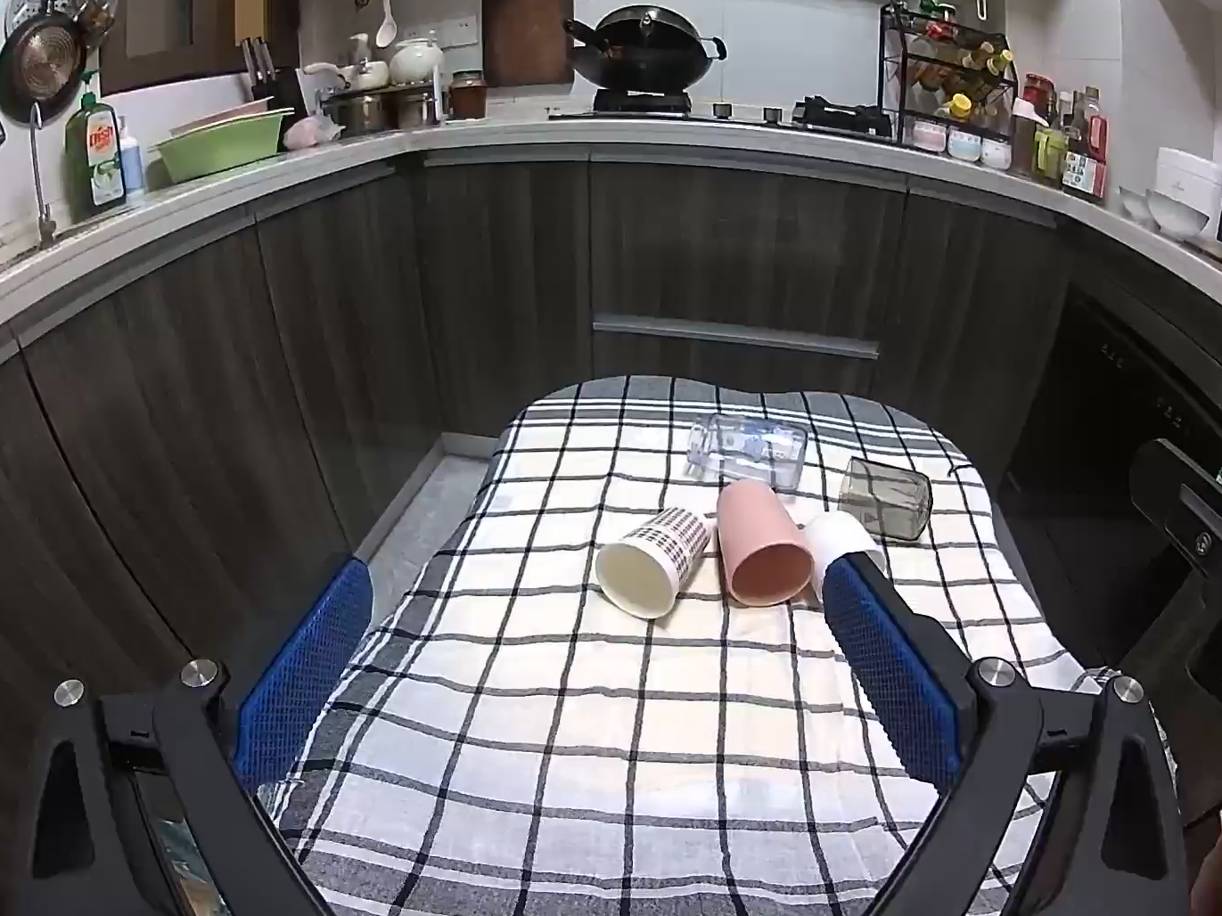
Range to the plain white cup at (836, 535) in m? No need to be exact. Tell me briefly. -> It's roughly 0.42 metres from the lens.
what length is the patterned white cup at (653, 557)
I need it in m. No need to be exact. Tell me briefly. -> Estimated 0.10 metres.
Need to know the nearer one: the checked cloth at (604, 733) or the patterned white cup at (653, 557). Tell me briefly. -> It looks like the checked cloth is nearer.
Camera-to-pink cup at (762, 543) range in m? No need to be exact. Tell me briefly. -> The depth is 0.40 metres.
